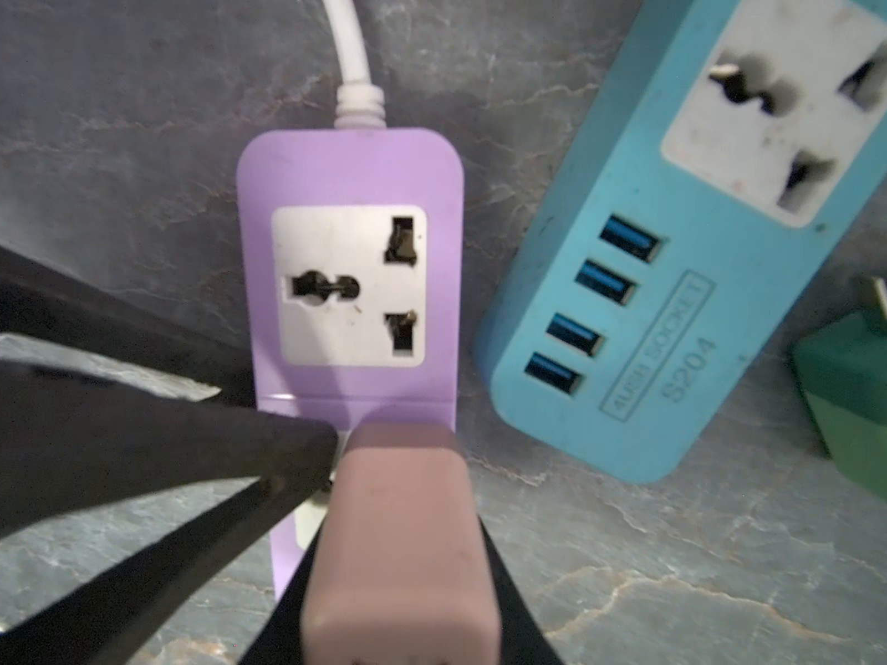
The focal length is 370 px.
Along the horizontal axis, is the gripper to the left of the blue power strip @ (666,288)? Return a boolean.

true

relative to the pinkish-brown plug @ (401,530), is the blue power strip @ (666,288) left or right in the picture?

right

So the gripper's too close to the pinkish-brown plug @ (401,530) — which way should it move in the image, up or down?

down

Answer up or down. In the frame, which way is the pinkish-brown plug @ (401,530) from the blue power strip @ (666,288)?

down

